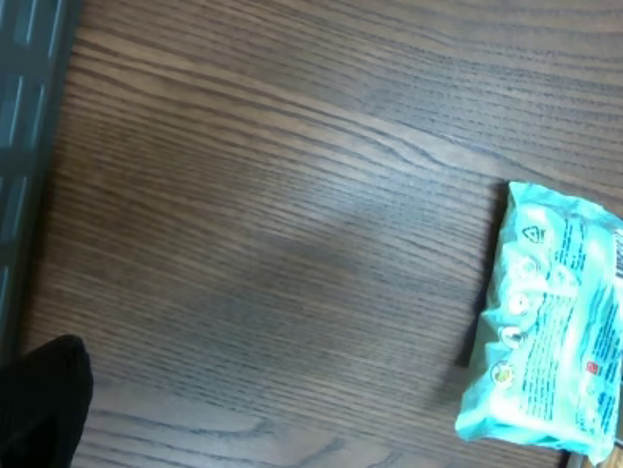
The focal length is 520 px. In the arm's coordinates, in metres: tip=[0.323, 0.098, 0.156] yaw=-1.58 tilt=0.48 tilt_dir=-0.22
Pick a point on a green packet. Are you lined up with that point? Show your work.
Green packet: at (574, 256)
Where the gripper would land: (316, 254)
Gap right in the picture: about 0.125 m
Gap up in the picture: about 0.001 m
Picture right, in the arm's axes = (cos(yaw), sin(yaw)) = (cos(-1.58), sin(-1.58)) = (-0.009, -1.000)
Picture up, in the arm's axes = (-sin(yaw), cos(yaw)) = (1.000, -0.009)
Move = gap right * picture right + gap up * picture up = 0.125 * (-0.009, -1.000) + 0.001 * (1.000, -0.009) = (0.000, -0.125) m
Goal = tip + move = (0.323, 0.098) + (0.000, -0.125) = (0.323, -0.027) m
Distance to move = sqrt(0.000^2 + (-0.125)^2) = 0.125 m
Lined up (within 0.02 m)? 0.125 >= 0.02, so no
